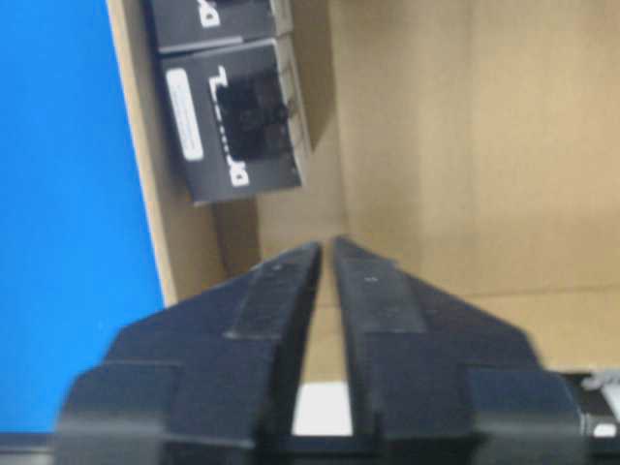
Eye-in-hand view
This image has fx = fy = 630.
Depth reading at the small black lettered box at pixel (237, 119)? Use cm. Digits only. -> 25.2
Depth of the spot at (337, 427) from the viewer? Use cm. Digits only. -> 35.1
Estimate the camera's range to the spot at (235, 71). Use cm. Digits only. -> 24.7
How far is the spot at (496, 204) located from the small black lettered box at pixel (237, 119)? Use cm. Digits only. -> 13.4
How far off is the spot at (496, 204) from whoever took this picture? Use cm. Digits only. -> 30.5
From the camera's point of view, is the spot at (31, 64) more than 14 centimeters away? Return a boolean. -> True
